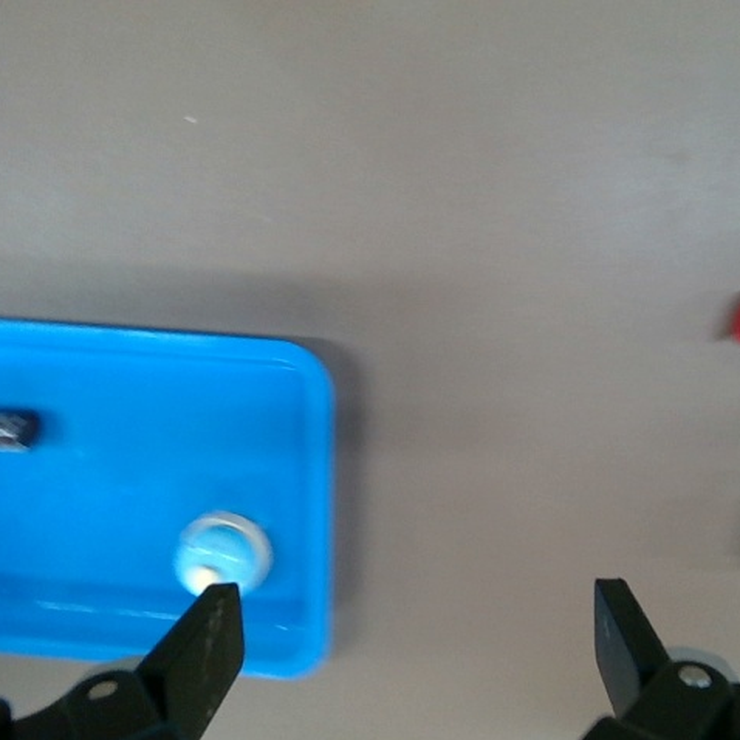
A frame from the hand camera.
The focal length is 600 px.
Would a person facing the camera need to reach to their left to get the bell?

no

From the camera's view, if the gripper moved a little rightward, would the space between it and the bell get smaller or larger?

larger

